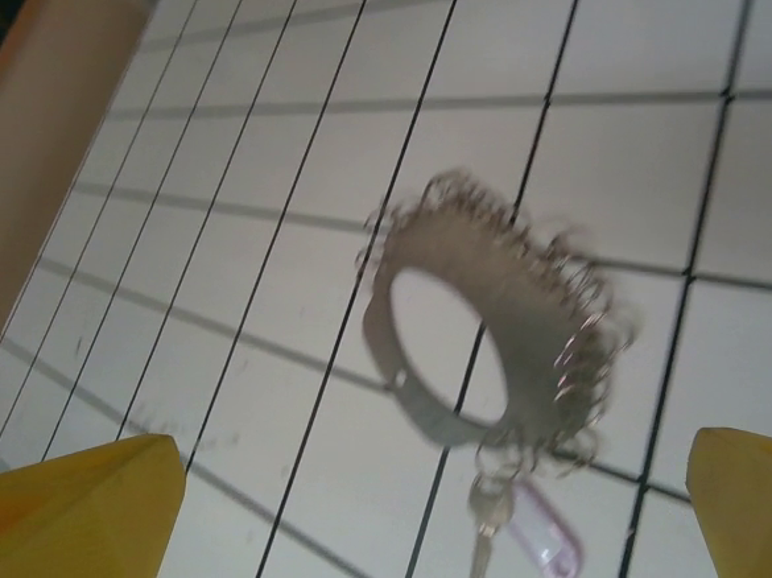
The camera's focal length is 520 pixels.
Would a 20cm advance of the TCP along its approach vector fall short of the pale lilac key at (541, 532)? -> No
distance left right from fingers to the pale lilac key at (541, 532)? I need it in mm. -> 55mm right
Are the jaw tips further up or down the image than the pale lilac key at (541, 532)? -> Up
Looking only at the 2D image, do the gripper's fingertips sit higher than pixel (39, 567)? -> Yes
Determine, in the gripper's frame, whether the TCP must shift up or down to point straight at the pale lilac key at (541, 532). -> Down
